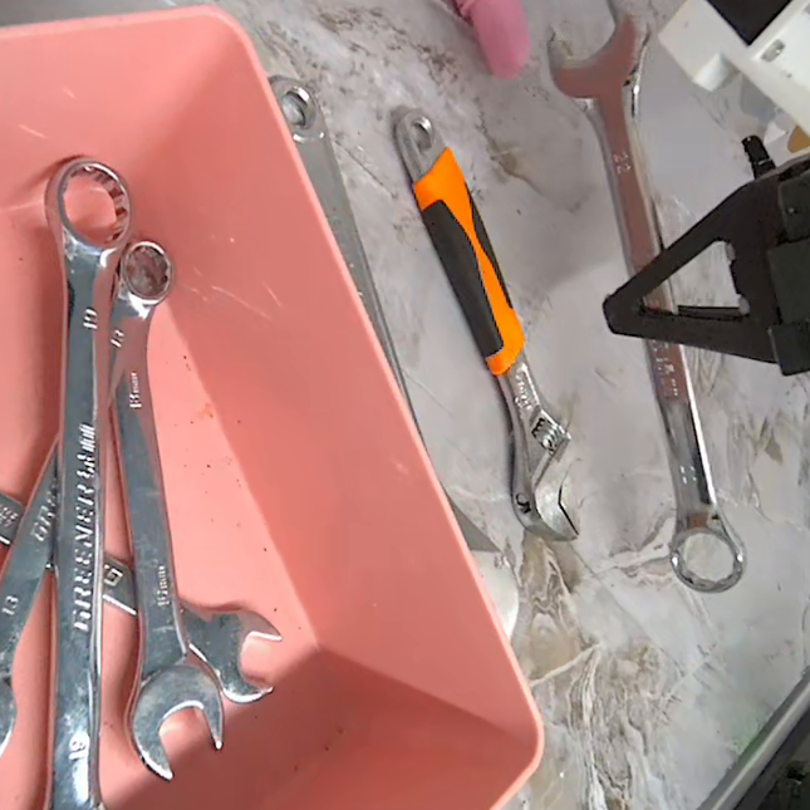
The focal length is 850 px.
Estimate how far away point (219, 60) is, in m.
0.24
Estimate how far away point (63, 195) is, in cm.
26.5
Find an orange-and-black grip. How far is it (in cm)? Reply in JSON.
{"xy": [440, 194], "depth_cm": 38.9}
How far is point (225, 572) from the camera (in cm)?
30.0
